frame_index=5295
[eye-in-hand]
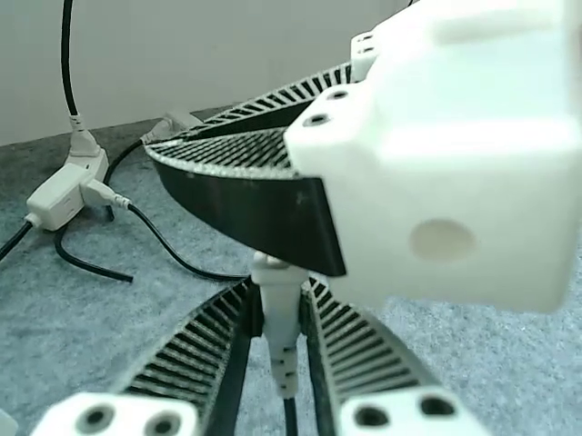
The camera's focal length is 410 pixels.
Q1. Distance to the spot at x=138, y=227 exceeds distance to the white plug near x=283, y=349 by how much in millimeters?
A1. Approx. 239 mm.

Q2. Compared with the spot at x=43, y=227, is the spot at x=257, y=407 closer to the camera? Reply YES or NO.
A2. YES.

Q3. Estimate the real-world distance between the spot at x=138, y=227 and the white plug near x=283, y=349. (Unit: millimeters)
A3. Approx. 274 mm.

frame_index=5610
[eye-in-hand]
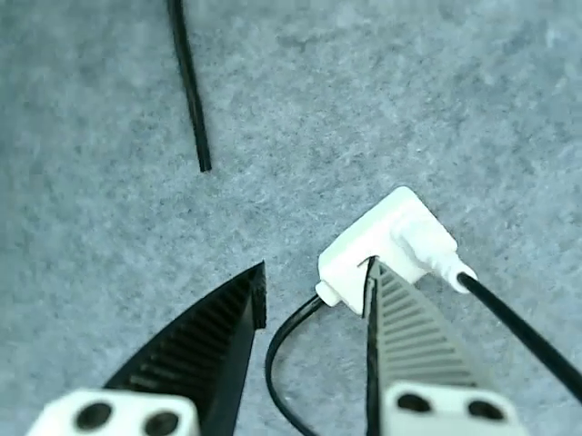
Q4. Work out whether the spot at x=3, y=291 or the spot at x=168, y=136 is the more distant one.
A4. The spot at x=3, y=291.

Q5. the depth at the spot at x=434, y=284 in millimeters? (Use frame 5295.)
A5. Approx. 76 mm.

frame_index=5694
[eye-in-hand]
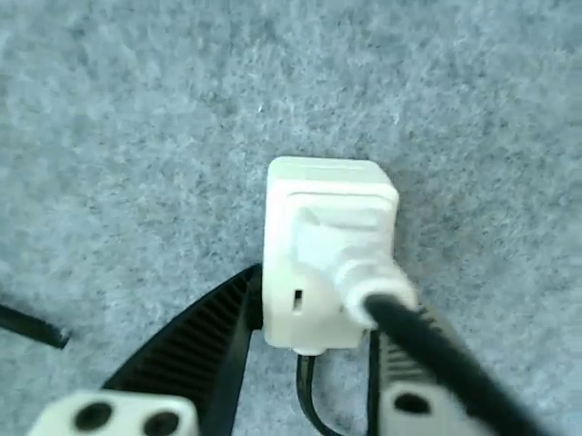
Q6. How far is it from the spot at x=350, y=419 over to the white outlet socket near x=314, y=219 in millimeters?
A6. Approx. 101 mm.

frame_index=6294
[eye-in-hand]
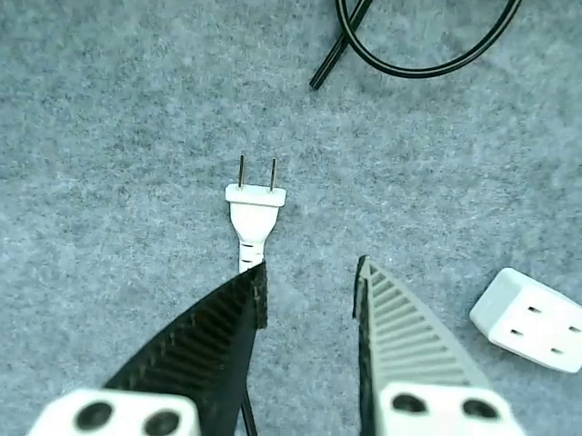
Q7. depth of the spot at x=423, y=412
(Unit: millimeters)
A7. Approx. 73 mm.

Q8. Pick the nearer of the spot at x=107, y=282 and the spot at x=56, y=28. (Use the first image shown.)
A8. The spot at x=107, y=282.

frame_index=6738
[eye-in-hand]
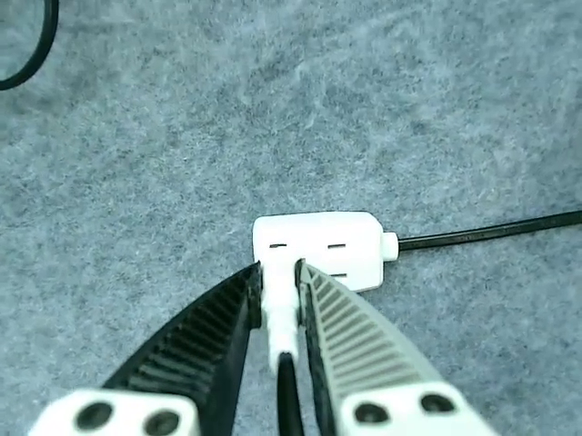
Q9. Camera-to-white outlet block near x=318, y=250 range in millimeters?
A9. Approx. 150 mm.

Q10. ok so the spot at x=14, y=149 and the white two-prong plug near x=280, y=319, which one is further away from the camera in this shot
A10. The spot at x=14, y=149.

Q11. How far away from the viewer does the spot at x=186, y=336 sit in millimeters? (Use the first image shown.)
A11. Approx. 95 mm.

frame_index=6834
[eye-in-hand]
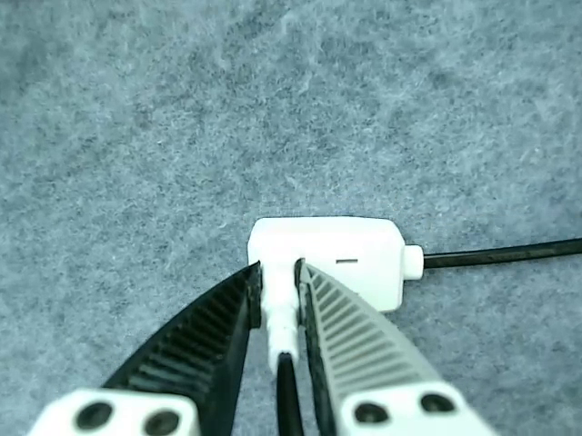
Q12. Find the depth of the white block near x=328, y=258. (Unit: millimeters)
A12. Approx. 133 mm.

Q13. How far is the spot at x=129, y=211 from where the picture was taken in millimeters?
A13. Approx. 144 mm.

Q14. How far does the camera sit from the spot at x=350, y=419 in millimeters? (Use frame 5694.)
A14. Approx. 156 mm.

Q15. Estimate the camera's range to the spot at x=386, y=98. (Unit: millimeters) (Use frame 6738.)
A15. Approx. 157 mm.

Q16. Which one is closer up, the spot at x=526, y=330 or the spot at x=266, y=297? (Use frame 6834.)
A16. The spot at x=266, y=297.

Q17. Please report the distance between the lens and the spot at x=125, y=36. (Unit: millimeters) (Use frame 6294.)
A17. Approx. 156 mm.

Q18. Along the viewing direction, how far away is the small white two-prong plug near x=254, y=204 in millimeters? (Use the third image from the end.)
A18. Approx. 166 mm.

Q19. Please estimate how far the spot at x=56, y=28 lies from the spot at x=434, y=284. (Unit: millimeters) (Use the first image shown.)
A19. Approx. 424 mm.

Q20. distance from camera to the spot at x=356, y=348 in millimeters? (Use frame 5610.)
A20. Approx. 202 mm.

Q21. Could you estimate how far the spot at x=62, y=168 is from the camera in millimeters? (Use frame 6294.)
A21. Approx. 170 mm.

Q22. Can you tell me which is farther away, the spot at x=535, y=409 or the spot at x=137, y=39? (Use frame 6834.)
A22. The spot at x=535, y=409.

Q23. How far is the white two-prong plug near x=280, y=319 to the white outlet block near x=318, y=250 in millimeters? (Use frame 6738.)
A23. Approx. 39 mm.

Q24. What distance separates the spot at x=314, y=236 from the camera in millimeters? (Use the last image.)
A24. Approx. 133 mm.

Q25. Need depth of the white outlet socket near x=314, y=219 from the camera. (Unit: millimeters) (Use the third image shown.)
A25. Approx. 92 mm.

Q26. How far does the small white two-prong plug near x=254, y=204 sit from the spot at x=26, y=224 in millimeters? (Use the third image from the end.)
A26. Approx. 100 mm.

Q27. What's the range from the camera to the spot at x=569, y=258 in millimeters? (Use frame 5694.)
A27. Approx. 139 mm.

